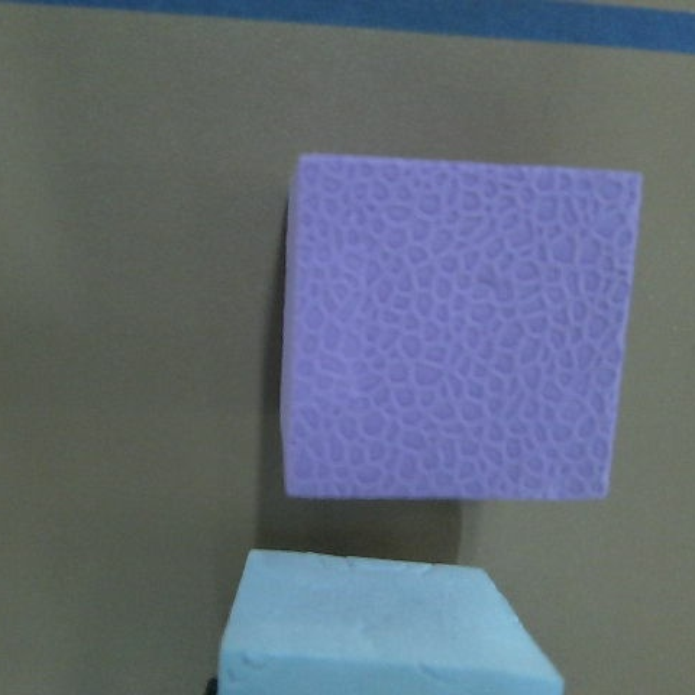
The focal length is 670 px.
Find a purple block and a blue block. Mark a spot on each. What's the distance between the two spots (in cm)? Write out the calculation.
Purple block: at (459, 290), depth ≈ 11.7 cm
Blue block: at (320, 623), depth ≈ 12.7 cm
Offset across the image ≈ 6.7 cm
Depth offset = 12.7 − 11.7 = 1.0 cm
Distance = √(offset across the image² + depth offset²) = √(6.7² + 1.0²) = 6.8 cm
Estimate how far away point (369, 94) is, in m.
0.168
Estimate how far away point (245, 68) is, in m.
0.165
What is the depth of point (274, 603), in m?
0.134
